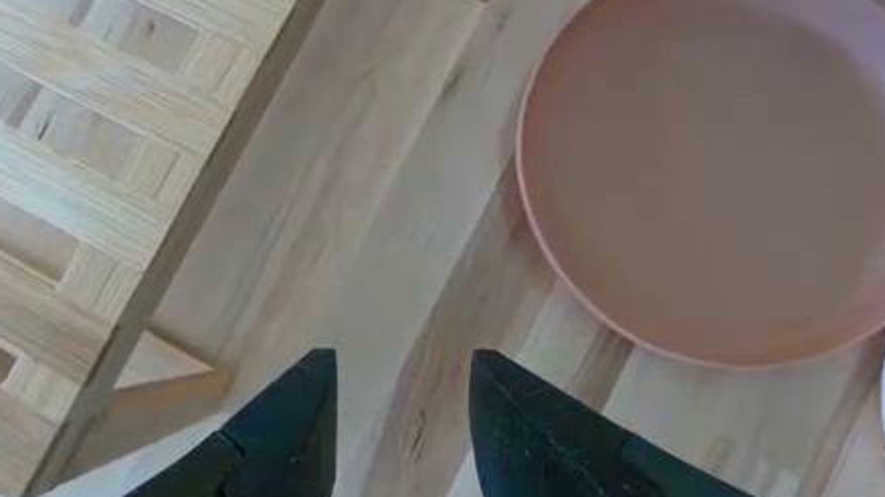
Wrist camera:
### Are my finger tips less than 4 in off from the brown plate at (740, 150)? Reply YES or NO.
NO

